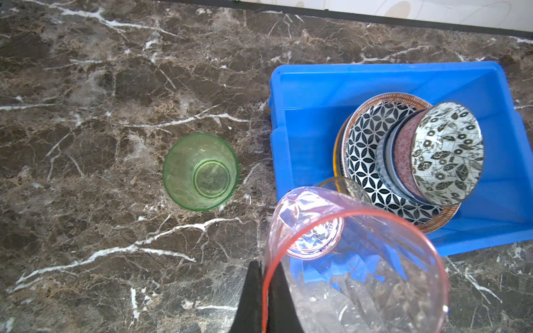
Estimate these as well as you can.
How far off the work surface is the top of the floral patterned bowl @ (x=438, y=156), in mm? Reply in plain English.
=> The top of the floral patterned bowl @ (x=438, y=156) is 131 mm above the work surface.
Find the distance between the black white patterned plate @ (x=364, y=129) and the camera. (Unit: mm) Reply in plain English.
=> The range from the camera to the black white patterned plate @ (x=364, y=129) is 309 mm.
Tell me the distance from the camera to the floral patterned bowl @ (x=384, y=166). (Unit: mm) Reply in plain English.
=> The camera is separated from the floral patterned bowl @ (x=384, y=166) by 248 mm.
